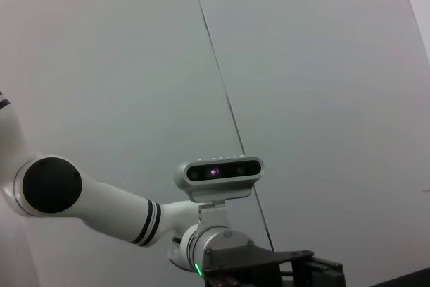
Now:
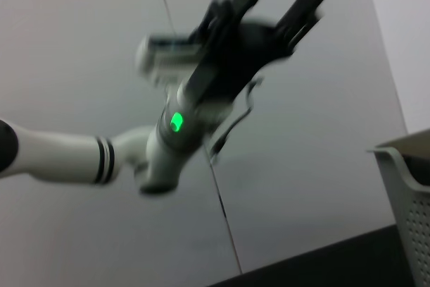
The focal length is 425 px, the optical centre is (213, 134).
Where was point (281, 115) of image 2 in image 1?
[329, 146]
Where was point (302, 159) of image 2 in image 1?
[352, 191]
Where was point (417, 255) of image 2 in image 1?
out of view
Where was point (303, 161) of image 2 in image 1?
[353, 193]
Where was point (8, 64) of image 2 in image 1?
[66, 103]
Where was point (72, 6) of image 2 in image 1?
[125, 47]
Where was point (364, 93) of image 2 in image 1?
[415, 123]
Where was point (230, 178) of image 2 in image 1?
[278, 211]
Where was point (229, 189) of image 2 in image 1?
[277, 222]
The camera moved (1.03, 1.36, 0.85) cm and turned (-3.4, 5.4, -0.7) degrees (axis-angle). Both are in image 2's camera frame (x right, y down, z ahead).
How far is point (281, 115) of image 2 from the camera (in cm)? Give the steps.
In image 1: (329, 146)
Lens distortion: small
Without the rotation = (329, 146) rotated by (3.4, -5.4, 0.7) degrees = (287, 122)
Shift in y = 122 - 115 = 7 px, too small to triangulate
Depth ≈ 77.2 cm
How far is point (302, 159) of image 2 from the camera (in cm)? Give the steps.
In image 1: (352, 191)
Lens distortion: small
Without the rotation = (352, 191) rotated by (3.4, -5.4, 0.7) degrees = (308, 166)
Shift in y = 166 - 159 = 7 px, too small to triangulate
Depth ≈ 77.7 cm
